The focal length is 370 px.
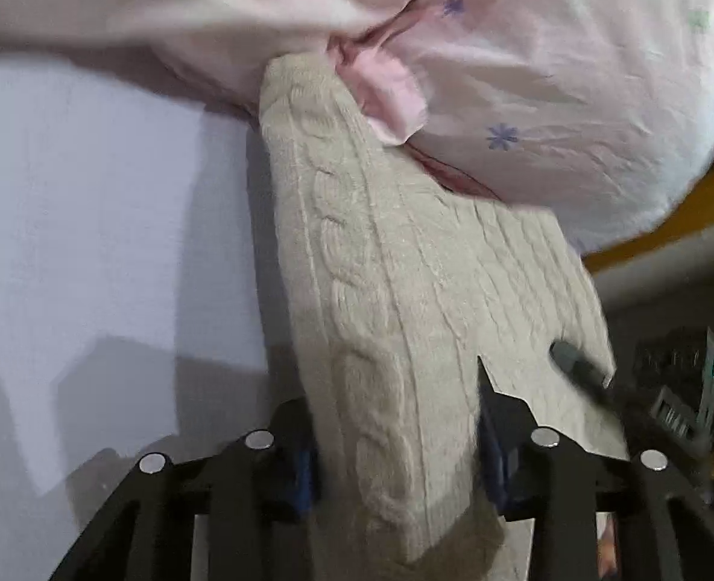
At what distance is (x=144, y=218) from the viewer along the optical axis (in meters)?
0.099

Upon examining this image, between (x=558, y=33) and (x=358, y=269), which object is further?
(x=558, y=33)

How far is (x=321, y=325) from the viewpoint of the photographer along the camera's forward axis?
0.089m

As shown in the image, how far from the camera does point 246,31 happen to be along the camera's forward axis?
0.314 ft

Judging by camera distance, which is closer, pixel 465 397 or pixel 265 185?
pixel 465 397

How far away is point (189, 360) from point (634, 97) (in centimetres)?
24.9

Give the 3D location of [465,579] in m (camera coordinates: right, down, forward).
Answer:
(0.024, 0.073, 0.070)

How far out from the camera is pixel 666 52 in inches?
4.90

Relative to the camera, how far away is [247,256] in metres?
0.123

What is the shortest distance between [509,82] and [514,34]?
2.6 cm

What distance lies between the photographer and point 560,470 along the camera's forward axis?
62 mm

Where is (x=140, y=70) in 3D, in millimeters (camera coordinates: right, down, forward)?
(-82, -78, 103)

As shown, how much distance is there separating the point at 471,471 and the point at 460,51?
16.6cm

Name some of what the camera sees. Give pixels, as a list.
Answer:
- folded beige cable-knit sweater [406, 317]
- pale lilac bed sheet [74, 244]

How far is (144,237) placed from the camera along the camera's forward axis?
9.8cm

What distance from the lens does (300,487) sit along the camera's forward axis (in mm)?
73

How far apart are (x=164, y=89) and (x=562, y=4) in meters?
0.175
